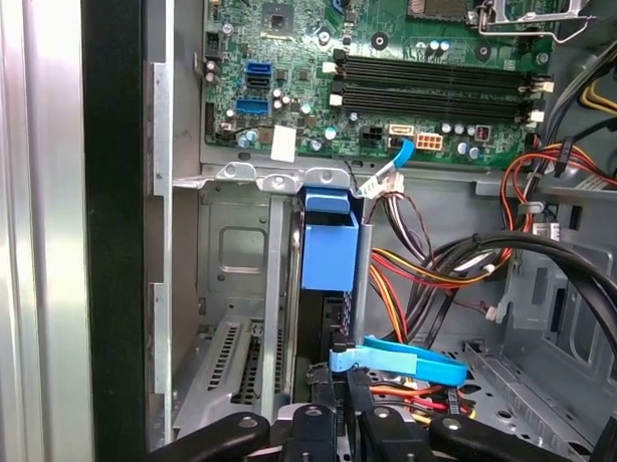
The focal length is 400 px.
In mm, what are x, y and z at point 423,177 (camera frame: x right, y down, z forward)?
(89, -42, 309)

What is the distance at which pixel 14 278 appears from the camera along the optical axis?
316 millimetres

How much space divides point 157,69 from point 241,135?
15.2cm

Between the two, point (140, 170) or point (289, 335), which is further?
point (289, 335)

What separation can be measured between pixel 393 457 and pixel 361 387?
47 mm

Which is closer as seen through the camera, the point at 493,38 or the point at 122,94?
the point at 122,94

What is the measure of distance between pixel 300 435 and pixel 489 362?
0.270 meters

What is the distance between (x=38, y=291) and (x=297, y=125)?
9.74 inches

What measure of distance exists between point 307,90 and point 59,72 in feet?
0.608

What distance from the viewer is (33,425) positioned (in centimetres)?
33.6

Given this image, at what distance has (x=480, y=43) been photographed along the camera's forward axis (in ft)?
0.936

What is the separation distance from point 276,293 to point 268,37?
198 mm

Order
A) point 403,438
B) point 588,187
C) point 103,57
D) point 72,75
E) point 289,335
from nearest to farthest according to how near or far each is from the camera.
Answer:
point 403,438 → point 103,57 → point 289,335 → point 588,187 → point 72,75

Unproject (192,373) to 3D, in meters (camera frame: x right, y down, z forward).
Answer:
(-0.069, 0.085, 0.235)

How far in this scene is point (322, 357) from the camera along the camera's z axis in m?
0.168

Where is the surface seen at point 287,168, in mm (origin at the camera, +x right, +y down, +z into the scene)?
(-15, -46, 295)

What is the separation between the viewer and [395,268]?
25.7 cm

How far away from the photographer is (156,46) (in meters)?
0.133

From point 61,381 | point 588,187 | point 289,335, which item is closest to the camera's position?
point 289,335

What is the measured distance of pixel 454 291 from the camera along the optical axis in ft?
1.062

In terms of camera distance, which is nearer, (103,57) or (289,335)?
(103,57)

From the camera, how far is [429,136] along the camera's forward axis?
28.5 centimetres

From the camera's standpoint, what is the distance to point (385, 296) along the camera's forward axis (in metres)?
0.259
